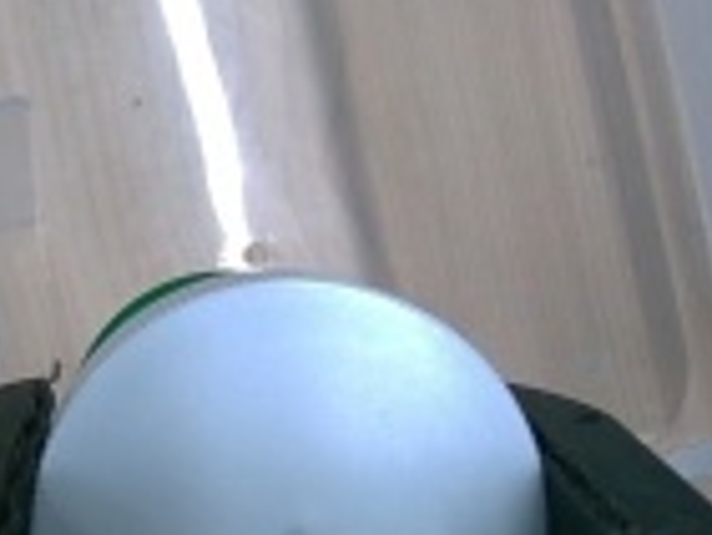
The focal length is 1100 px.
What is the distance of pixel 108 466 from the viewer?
8.1cm

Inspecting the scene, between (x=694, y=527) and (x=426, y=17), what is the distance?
23.6cm

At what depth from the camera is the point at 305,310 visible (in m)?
0.09

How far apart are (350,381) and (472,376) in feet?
0.03

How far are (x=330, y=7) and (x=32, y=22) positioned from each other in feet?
0.25

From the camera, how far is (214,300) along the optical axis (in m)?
0.08

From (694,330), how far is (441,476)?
23.6 cm

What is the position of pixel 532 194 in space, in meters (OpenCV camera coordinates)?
(0.044, -0.018, 0.301)

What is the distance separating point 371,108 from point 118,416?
21.9 cm

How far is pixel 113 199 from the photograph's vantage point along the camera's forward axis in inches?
10.70

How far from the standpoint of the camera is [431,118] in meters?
0.30

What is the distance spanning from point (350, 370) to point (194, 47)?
0.21m

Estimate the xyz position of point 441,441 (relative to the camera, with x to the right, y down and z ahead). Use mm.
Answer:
(6, 14, 86)

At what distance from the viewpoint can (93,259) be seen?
26.8cm

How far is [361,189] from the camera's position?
0.29 m

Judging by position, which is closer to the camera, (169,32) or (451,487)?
(451,487)

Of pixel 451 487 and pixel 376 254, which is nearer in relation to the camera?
pixel 451 487

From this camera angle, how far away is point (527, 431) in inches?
3.60

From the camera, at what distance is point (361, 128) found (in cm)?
29.2

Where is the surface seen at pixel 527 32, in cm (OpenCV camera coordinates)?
(4.3, -6.0, 30.8)
